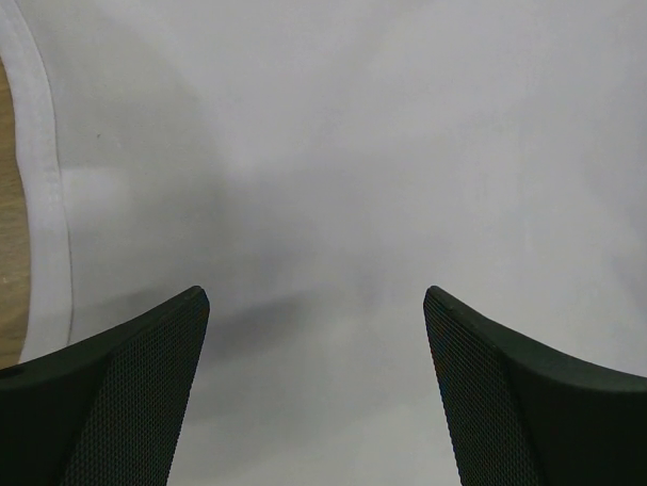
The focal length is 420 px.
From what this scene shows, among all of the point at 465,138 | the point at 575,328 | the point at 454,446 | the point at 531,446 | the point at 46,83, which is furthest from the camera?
the point at 575,328

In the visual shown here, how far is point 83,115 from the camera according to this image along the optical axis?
0.17 meters

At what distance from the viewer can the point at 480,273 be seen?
0.772 feet

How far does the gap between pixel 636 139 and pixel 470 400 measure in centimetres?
27.0

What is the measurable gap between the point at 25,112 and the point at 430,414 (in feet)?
0.77

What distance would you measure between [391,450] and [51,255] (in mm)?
187

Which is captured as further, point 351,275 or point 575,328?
point 575,328

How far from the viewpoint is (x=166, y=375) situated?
114 millimetres

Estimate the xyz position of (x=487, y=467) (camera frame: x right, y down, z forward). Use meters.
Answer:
(0.036, 0.050, 0.091)

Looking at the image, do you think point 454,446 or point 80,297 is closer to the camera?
point 454,446

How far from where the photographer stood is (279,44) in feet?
0.64

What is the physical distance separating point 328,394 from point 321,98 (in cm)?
14.6

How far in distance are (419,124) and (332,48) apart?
5.9 centimetres

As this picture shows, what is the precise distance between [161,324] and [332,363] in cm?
11.4

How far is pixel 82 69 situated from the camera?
0.17 metres

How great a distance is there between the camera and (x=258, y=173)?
0.19 meters

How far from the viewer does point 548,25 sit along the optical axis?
24.7cm

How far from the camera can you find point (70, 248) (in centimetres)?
17.0

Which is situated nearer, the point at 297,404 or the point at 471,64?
the point at 297,404

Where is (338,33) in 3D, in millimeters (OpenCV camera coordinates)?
(7, -103, 204)

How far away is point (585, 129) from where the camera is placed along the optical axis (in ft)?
0.85

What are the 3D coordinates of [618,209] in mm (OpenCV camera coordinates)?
(196, -22, 271)

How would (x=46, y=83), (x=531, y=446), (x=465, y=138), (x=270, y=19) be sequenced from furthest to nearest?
(x=465, y=138), (x=270, y=19), (x=46, y=83), (x=531, y=446)
